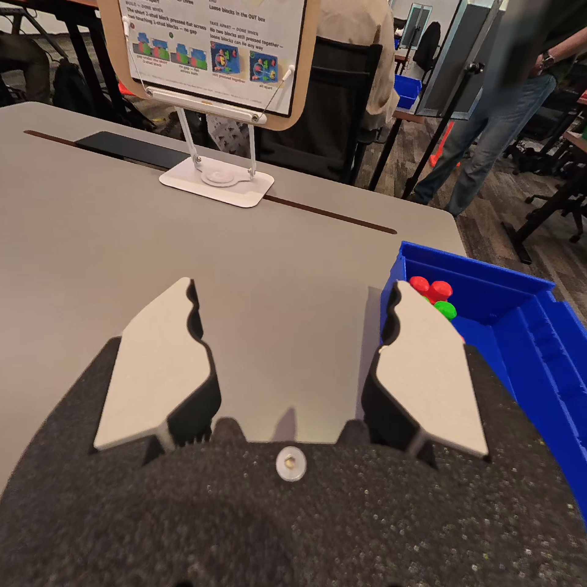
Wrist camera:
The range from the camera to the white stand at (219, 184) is 554 mm.
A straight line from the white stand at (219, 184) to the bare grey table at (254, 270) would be 270 mm long.
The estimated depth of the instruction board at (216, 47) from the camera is 390 mm.
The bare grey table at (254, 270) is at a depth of 412 mm.
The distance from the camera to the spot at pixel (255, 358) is 313 mm.
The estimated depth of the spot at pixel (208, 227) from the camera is 463 mm.
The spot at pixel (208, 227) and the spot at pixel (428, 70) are 4860 mm apart.
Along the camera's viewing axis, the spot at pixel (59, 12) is 1531 mm out.
